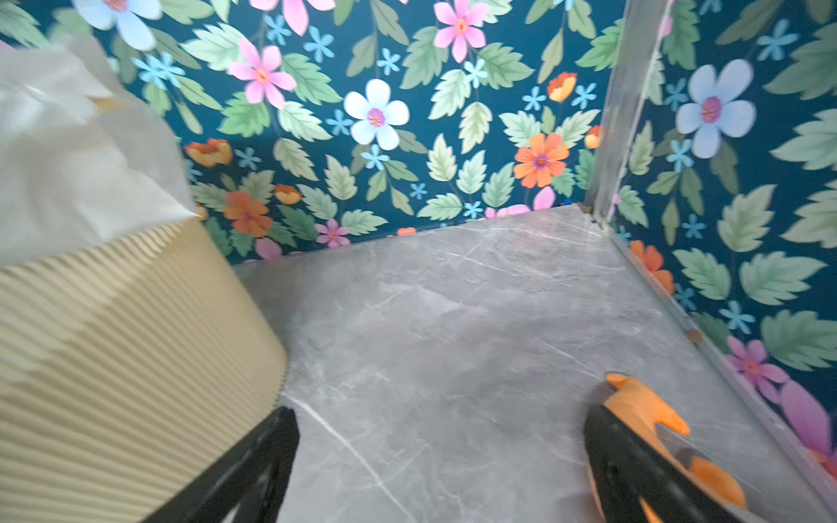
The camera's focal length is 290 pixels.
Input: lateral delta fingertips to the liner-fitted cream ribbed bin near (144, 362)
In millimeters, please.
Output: 176 millimeters to the left
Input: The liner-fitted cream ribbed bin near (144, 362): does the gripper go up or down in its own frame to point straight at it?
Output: down
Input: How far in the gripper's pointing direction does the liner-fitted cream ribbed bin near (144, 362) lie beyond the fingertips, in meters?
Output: 0.067 meters
